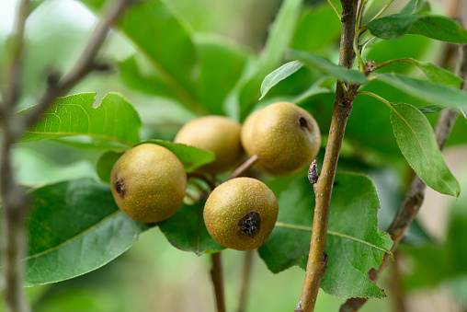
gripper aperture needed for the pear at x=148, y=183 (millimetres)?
36 millimetres or so.
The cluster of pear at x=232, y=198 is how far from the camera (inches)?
The cluster of pear at x=232, y=198 sits about 11.4 inches away.
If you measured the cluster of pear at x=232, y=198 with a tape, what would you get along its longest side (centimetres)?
Around 9.8 centimetres long.
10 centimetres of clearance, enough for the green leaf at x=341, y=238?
Yes.
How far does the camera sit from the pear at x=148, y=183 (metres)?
I'd estimate 0.302 metres.
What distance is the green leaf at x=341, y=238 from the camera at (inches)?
Its depth is about 12.2 inches.
